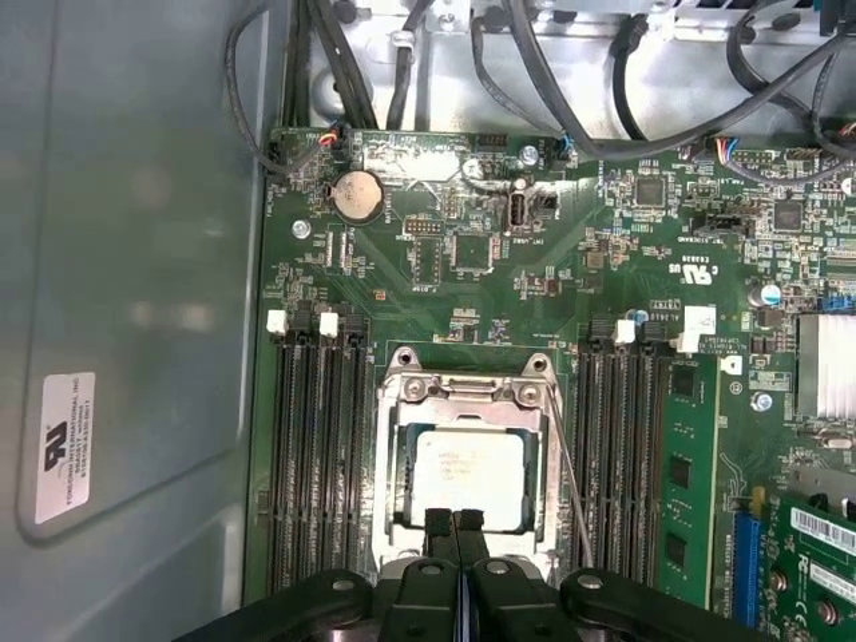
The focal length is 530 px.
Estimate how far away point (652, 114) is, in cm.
23.7
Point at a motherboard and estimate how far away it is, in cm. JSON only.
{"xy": [455, 268], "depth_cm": 22.3}
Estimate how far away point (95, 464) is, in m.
0.123
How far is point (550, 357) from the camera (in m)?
0.221
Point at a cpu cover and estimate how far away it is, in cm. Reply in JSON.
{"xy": [464, 393], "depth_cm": 21.5}
